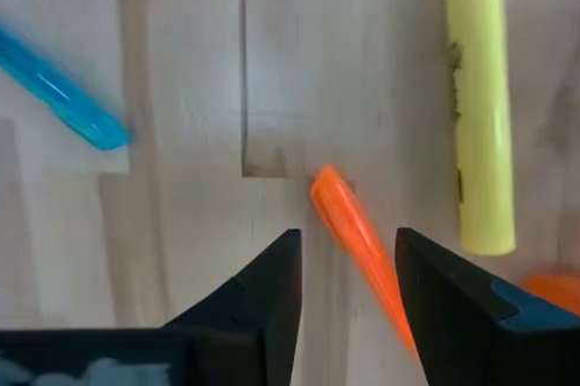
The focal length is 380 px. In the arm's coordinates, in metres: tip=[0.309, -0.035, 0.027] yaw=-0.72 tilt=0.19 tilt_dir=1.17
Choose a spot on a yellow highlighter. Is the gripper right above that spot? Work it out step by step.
Yellow highlighter: at (476, 16)
Going straight down, the gripper lands at: (354, 220)
Error right in the picture ≈ 0.037 m
Error up in the picture ≈ 0.067 m
Picture right, in the arm's axes = (cos(yaw), sin(yaw)) = (cos(-0.72), sin(-0.72)) = (0.752, -0.659)
Picture up, in the arm's axes = (-sin(yaw), cos(yaw)) = (0.659, 0.752)
Move = error right · picture right + error up · picture up = 0.037 · (0.752, -0.659) + 0.067 · (0.659, 0.752) = (0.072, 0.026) m
Goal = tip + move = (0.309, -0.035) + (0.072, 0.026) = (0.381, -0.009) m
Length of the move = √(0.072² + 0.026²) = 0.077 m
Lined up (within 0.02 m)? 0.077 ≥ 0.02, so no
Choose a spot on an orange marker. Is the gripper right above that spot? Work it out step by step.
Orange marker: at (334, 198)
Going straight down, the gripper lands at: (354, 220)
Error right in the picture ≈ -0.007 m
Error up in the picture ≈ 0.008 m
Picture right, in the arm's axes = (cos(yaw), sin(yaw)) = (cos(-0.72), sin(-0.72)) = (0.752, -0.659)
Picture up, in the arm's axes = (-sin(yaw), cos(yaw)) = (0.659, 0.752)
Move = error right · picture right + error up · picture up = -0.007 · (0.752, -0.659) + 0.008 · (0.659, 0.752) = (0.000, 0.011) m
Goal = tip + move = (0.309, -0.035) + (0.000, 0.011) = (0.309, -0.024) m
Length of the move = √(0.000² + 0.011²) = 0.011 m
Lined up (within 0.02 m)? 0.011 < 0.02, so yes
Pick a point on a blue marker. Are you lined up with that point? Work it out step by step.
Blue marker: at (84, 116)
Going straight down, the gripper lands at: (354, 220)
Error right in the picture ≈ -0.095 m
Error up in the picture ≈ 0.037 m
Picture right, in the arm's axes = (cos(yaw), sin(yaw)) = (cos(-0.72), sin(-0.72)) = (0.752, -0.659)
Picture up, in the arm's axes = (-sin(yaw), cos(yaw)) = (0.659, 0.752)
Move = error right · picture right + error up · picture up = -0.095 · (0.752, -0.659) + 0.037 · (0.659, 0.752) = (-0.047, 0.090) m
Goal = tip + move = (0.309, -0.035) + (-0.047, 0.090) = (0.262, 0.055) m
Length of the move = √((-0.047)² + 0.090²) = 0.102 m
Lined up (within 0.02 m)? 0.102 ≥ 0.02, so no
